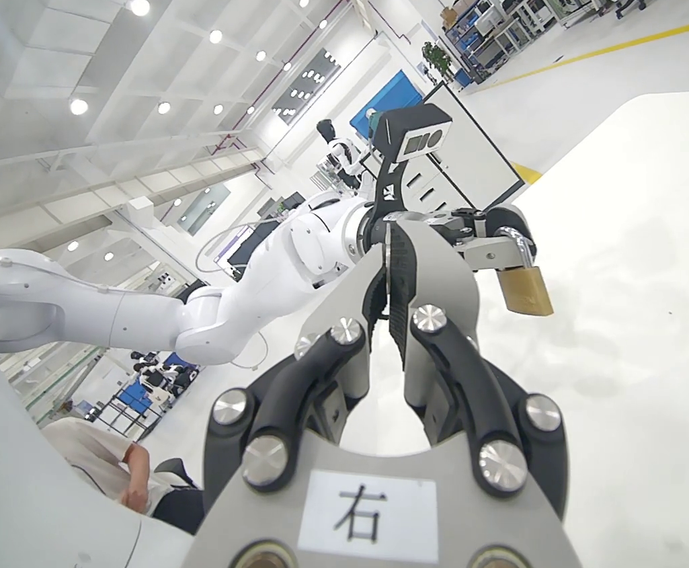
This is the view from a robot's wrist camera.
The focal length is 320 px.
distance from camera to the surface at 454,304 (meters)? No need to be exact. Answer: Looks like 0.10 meters.
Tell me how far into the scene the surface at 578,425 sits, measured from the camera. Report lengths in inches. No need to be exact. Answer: The camera is 10 inches from the surface at 578,425.
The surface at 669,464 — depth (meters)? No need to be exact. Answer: The surface at 669,464 sits about 0.18 meters away.
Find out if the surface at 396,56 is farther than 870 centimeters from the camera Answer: no
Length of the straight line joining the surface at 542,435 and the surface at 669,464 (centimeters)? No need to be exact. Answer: They're about 19 centimeters apart.
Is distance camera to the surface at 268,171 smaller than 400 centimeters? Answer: no
